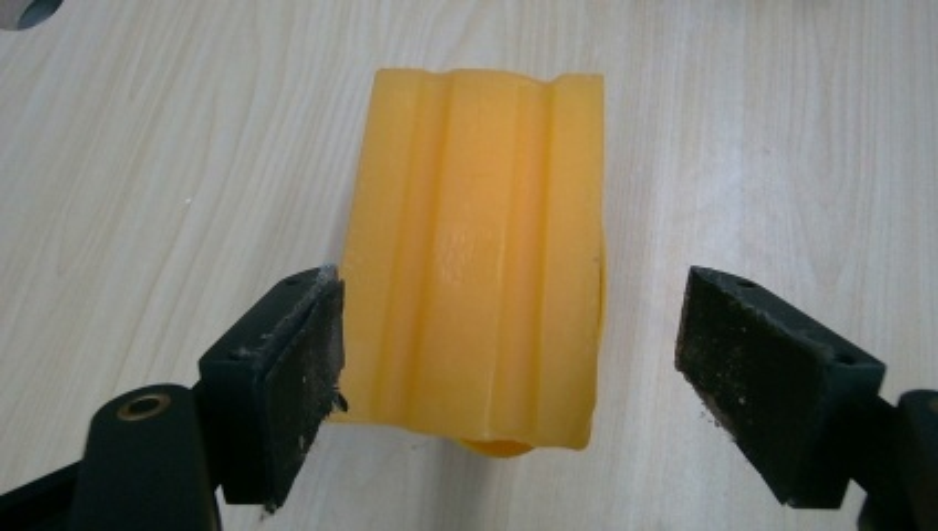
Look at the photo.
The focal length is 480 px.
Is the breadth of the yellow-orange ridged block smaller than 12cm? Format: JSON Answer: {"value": true}
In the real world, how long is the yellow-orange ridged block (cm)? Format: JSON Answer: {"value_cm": 10.6}
